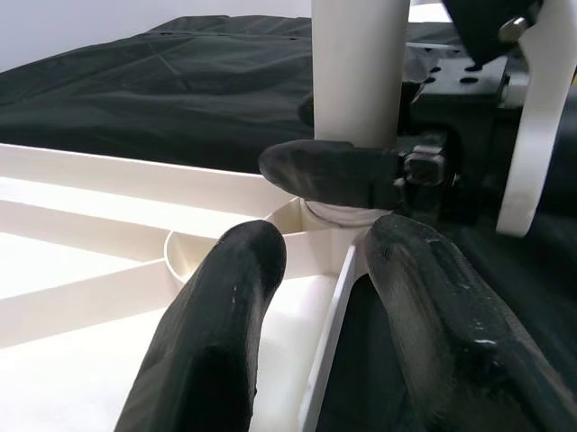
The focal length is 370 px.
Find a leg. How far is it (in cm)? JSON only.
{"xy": [361, 72], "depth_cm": 12.0}
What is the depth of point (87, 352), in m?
0.162
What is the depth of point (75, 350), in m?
0.164
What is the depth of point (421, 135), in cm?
12.2
